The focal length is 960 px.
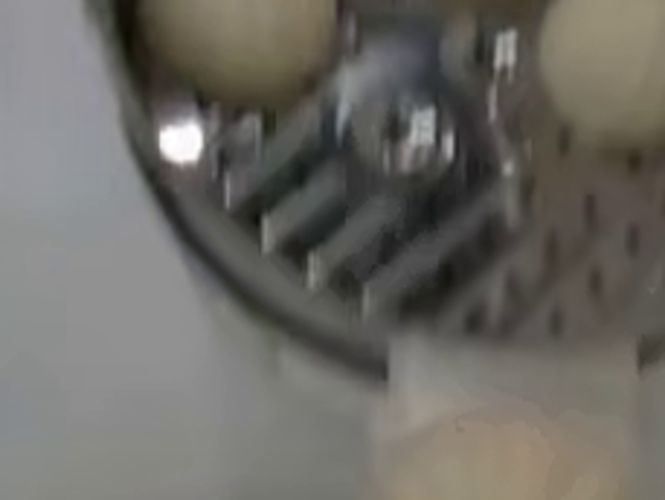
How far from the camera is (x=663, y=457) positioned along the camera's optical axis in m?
0.523

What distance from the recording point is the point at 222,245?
0.380 metres

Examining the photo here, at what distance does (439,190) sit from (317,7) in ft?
0.285

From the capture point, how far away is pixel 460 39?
16.89 inches

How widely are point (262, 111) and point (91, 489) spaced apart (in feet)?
0.724

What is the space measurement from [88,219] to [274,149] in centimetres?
17.9

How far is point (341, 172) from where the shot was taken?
1.333ft

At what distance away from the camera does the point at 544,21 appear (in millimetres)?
420

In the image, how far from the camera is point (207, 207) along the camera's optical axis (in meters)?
0.386

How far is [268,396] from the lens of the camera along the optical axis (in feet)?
1.709

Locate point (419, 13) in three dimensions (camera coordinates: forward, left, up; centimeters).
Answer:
(43.2, -3.9, 10.2)

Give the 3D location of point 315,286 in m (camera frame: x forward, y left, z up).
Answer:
(0.388, 0.006, -0.015)

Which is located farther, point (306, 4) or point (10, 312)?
point (10, 312)

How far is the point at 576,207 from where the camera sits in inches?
15.98

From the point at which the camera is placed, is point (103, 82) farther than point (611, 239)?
Yes

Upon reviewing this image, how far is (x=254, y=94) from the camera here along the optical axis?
40.1cm

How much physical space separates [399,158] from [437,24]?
0.065 m

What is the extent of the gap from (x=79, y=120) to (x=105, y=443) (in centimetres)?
18.2

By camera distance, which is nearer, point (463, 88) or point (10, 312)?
point (463, 88)

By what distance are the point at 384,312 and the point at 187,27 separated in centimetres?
13.2

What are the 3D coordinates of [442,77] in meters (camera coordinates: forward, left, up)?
(0.423, -0.049, 0.074)
